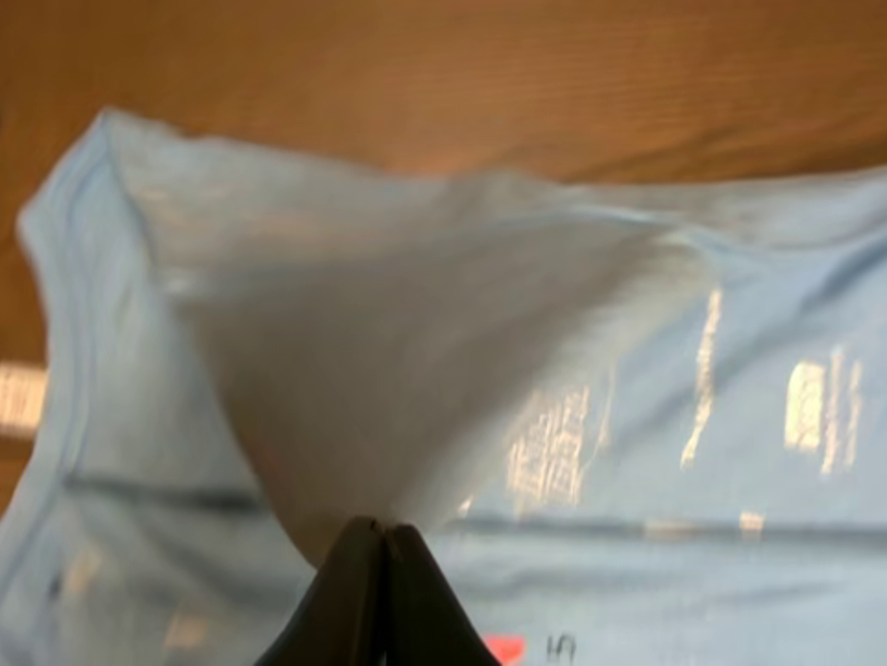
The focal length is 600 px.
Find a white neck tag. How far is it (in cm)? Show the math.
Location: (13, 400)
Edge pixels: (11, 439), (22, 364)
Apparent size = √((22 - 11)² + (439 - 364)²) = 76 px
Actual size ≈ 3.5 cm
Distance = focal length · actual size / apparent size = 600 · 3.5 / 76 = 27.6 cm
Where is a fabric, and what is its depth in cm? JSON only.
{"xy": [403, 352], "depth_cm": 28.1}
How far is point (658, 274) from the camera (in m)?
0.289
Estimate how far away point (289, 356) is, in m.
0.280
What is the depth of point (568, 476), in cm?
29.5
